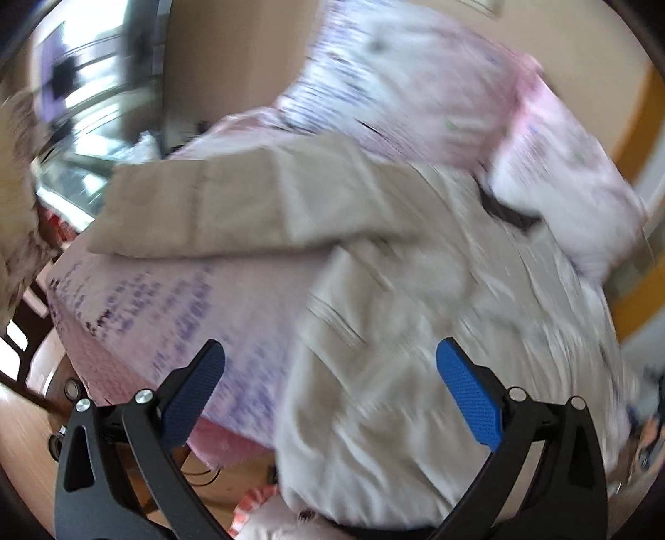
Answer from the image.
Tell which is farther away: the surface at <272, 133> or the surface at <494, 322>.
the surface at <272, 133>
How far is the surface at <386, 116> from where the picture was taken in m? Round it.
0.40 m
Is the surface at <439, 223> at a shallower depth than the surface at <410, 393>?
no
